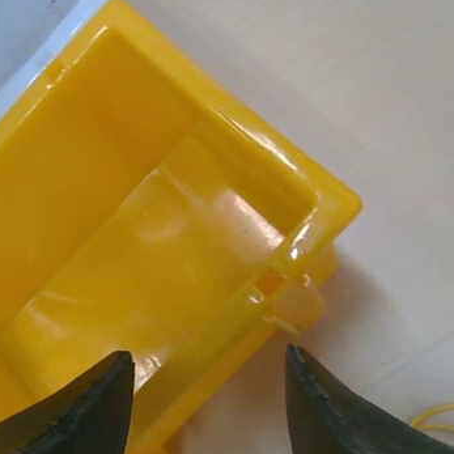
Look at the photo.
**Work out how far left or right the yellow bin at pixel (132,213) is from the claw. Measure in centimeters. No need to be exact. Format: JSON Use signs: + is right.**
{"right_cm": -4}

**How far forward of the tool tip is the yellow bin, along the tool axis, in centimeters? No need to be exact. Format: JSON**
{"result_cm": 11}

